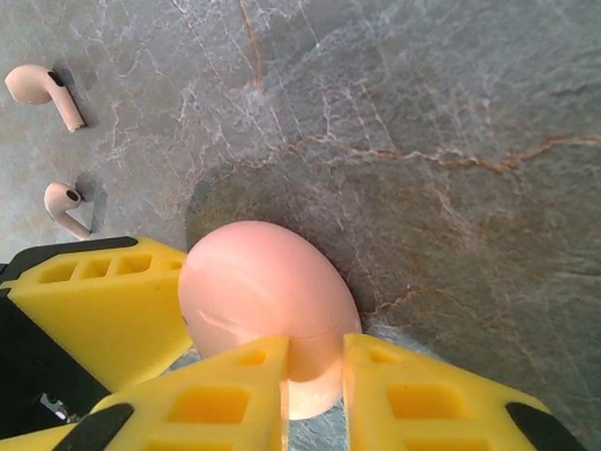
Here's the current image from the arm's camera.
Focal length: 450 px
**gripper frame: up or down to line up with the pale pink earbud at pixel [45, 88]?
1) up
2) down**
1) up

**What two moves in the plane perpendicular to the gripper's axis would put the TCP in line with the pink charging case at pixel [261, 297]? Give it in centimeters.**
left 1.2 cm, up 0.9 cm

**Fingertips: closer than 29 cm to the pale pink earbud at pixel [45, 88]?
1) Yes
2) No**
1) Yes

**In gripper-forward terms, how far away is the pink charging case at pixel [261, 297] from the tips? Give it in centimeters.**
0.6 cm

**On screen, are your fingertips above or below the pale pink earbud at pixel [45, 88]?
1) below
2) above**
1) below

